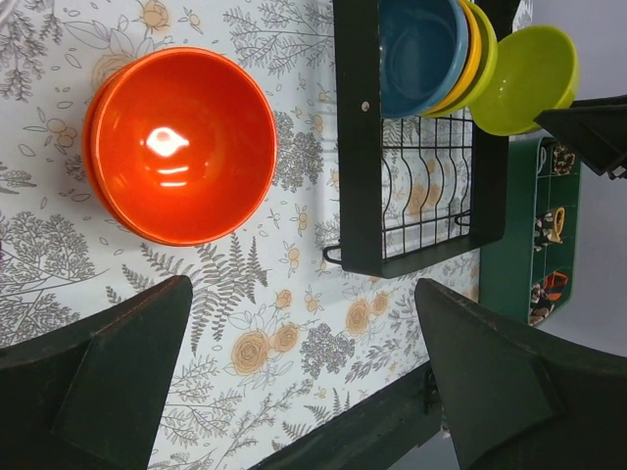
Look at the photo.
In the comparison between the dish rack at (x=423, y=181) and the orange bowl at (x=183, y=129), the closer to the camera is the orange bowl.
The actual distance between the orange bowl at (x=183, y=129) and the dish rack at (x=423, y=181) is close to 13.7 inches.
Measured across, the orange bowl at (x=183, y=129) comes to 4.3 inches.
